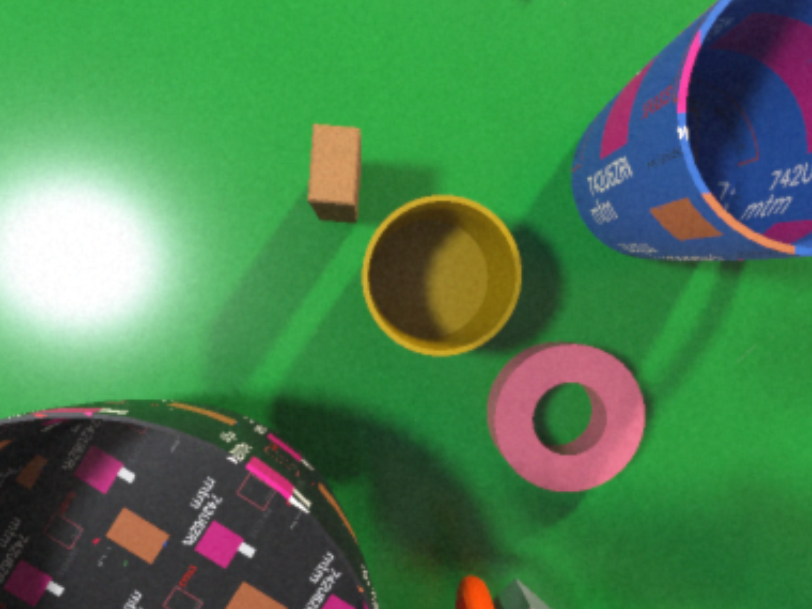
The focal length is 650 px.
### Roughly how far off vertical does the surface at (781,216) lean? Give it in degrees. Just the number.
3

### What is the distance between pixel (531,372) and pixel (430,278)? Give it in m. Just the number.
0.060

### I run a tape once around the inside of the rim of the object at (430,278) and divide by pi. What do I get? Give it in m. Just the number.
0.055

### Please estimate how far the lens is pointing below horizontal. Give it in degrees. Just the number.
86

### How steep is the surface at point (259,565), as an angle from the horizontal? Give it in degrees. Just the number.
0

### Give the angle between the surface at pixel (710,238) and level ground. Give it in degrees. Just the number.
89

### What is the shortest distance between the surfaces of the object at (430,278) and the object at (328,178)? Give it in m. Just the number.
0.011

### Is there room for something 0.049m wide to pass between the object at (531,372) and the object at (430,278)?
no

